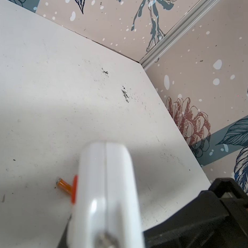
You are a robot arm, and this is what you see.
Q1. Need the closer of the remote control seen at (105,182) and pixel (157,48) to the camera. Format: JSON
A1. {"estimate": "remote control seen at (105,182)"}

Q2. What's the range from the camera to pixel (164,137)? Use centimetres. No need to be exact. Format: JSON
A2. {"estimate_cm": 62}

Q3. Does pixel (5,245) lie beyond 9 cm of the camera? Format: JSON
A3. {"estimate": true}

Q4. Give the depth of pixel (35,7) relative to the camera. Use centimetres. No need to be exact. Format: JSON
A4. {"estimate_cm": 46}

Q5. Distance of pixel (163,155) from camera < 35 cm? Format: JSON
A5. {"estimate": false}

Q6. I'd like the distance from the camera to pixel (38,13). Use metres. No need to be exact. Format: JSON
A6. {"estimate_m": 0.47}

